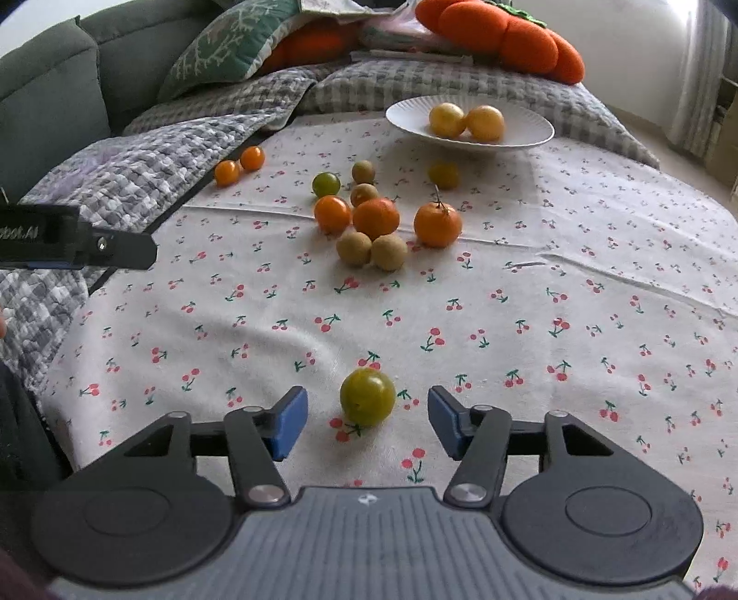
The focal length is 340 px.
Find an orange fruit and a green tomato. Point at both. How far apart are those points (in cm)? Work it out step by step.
Orange fruit: pixel (375, 217), depth ≈ 26.2 cm
Green tomato: pixel (367, 390), depth ≈ 14.4 cm
Offset across the image ≈ 10.8 cm
Depth offset = 26.2 - 14.4 = 11.8 cm
Total distance = √(offset across the image² + depth offset²) = √(10.8² + 11.8²) = 16.0 cm
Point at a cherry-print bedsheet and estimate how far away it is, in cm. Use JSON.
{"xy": [585, 292], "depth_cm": 22.3}
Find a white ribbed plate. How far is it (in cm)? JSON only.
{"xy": [526, 130], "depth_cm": 36.2}
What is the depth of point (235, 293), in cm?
25.3
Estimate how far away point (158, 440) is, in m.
0.074
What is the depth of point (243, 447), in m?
0.073
